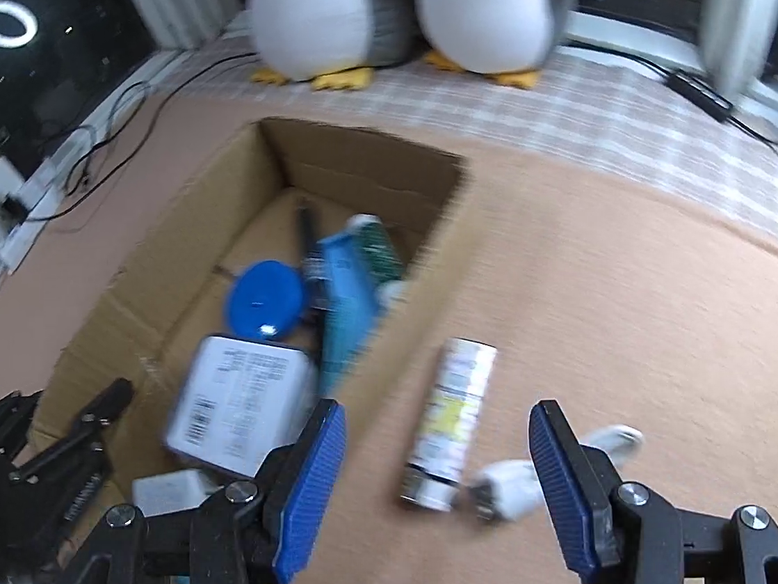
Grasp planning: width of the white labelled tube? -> 27 mm or so.
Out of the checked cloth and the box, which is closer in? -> The box, by the look of it.
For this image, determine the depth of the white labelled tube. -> It's 191 mm away.
